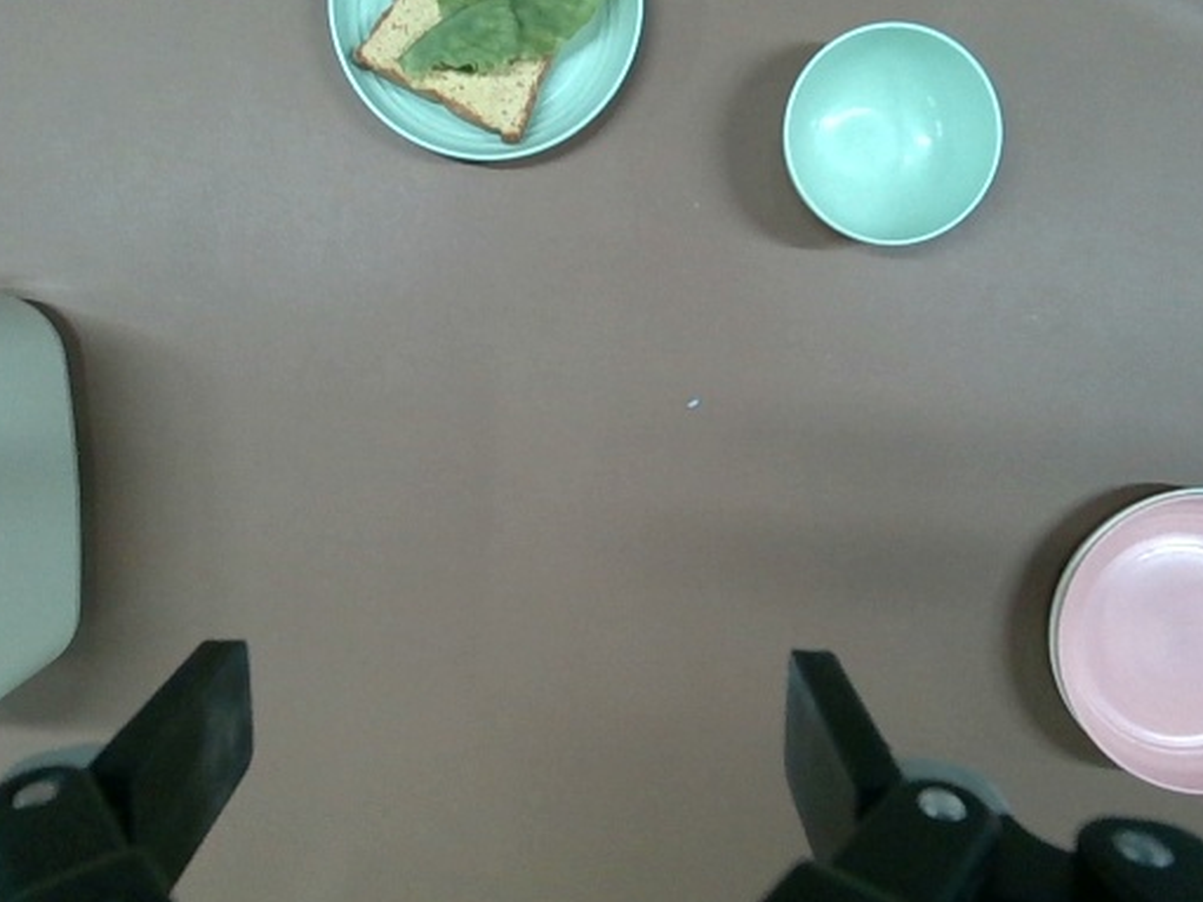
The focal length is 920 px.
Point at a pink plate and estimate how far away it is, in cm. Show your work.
Position in the image: (1190, 604)
Endpoints: (1186, 491), (1186, 790)
Apparent size = 790 - 491 = 299 px
Actual size ≈ 19.9 cm
Depth = focal length * actual size / apparent size = 920 * 19.9 / 299 = 61.2 cm
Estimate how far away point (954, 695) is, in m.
0.63
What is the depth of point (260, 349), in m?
0.61
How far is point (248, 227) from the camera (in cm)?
60.1
